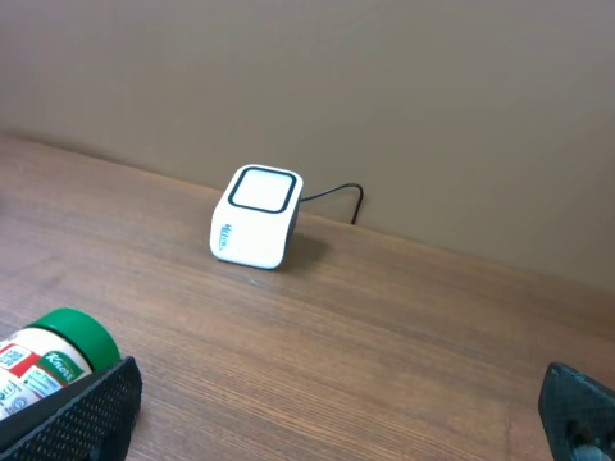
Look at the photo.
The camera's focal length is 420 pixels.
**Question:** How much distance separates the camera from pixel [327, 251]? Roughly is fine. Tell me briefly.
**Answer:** Pixel [327, 251] lies at roughly 56 centimeters from the camera.

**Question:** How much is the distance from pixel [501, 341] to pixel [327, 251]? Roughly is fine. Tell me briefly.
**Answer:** Pixel [501, 341] and pixel [327, 251] sit about 24 centimeters from each other.

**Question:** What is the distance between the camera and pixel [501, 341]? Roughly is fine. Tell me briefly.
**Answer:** In this image, the depth of pixel [501, 341] is roughly 43 centimeters.

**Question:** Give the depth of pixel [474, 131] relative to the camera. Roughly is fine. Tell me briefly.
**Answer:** Seen from the camera, pixel [474, 131] lies at a depth of 54 centimeters.

